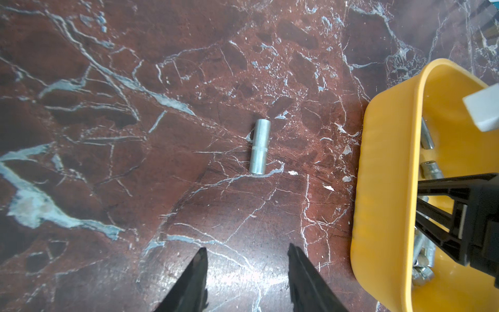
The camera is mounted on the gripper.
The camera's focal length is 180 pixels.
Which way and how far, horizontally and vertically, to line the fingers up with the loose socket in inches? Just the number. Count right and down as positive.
0.4, -0.9
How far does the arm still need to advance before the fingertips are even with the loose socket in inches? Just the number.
3.3
